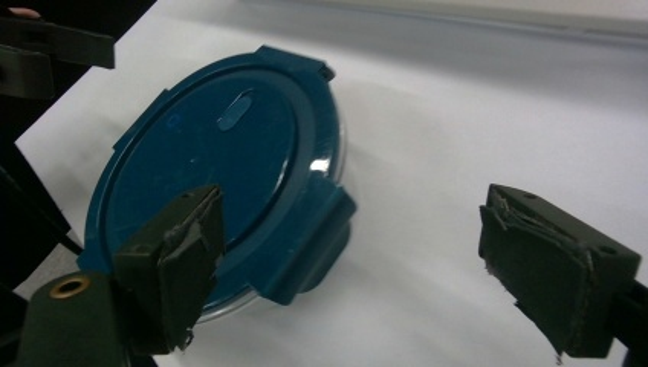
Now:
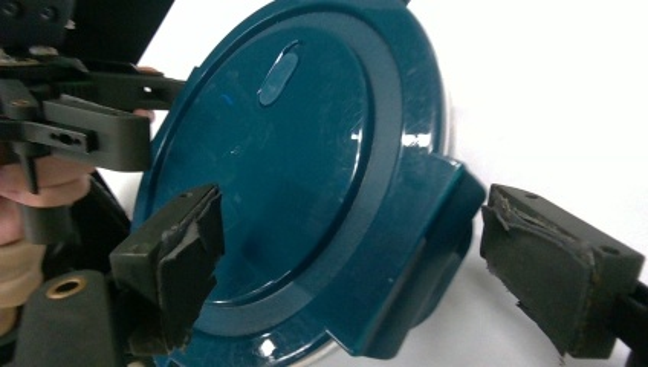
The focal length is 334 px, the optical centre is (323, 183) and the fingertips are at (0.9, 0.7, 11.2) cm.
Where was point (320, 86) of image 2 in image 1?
[264, 124]
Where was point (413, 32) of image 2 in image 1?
[329, 101]
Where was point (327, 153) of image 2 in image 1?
[262, 170]
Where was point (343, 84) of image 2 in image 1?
[280, 126]
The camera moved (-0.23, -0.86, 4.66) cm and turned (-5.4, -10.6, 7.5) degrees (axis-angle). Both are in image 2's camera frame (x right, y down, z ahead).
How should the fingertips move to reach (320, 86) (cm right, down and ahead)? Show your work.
In image 1: (264, 124)
Lens distortion: small
Corrected for the turn = (264, 124) rotated by (5.4, 10.6, -7.5) degrees = (316, 97)
Disparity in y = 97 − 86 = 11 px
Pixels from centre = 97 − 183 = -86 px
Depth = (focal length × move down − pixels from centre × move ahead) ÷ disparity = (334 × (-0.86) − (-86) × 4.66) ÷ 11 = (-287.24 − (-400.76)) ÷ 11 = 113.52 ÷ 11 = 10.3 cm
Right of the camera = (x − centre x) × depth ÷ focal length = (320 − 323) × 10.3 ÷ 334 = -0.1 cm
Down from the camera = (y − centre y) × depth ÷ focal length = (86 − 183) × 10.3 ÷ 334 = -3.0 cm
Offset = (right, down, depth) − fingertips = (-0.1, -3.0, 10.3) − (0.9, 0.7, 11.2) = (-1.0, -3.7, -0.9) cm
If I closed now, would that point be between the fingertips? no
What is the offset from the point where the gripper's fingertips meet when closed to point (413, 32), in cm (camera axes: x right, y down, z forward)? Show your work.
In image 1: (329, 101)
Lens distortion: small
Corrected for the turn = (329, 101) rotated by (5.4, 10.6, -7.5) degrees = (379, 61)
Disparity in x = 379 − 413 = -34 px
Pixels from centre = 379 − 323 = 56 px
Depth = (focal length × move right − pixels from centre × move ahead) ÷ disparity = (334 × (-0.23) − 56 × 4.66) ÷ (-34) = (-76.82 − 260.96) ÷ (-34) = -337.78 ÷ (-34) = 9.9 cm
Right of the camera = (x − centre x) × depth ÷ focal length = (413 − 323) × 9.9 ÷ 334 = 2.7 cm
Down from the camera = (y − centre y) × depth ÷ focal length = (32 − 183) × 9.9 ÷ 334 = -4.5 cm
Offset = (right, down, depth) − fingertips = (2.7, -4.5, 9.9) − (0.9, 0.7, 11.2) = (1.8, -5.2, -1.3) cm
If I closed now, would that point be between the fingertips? no
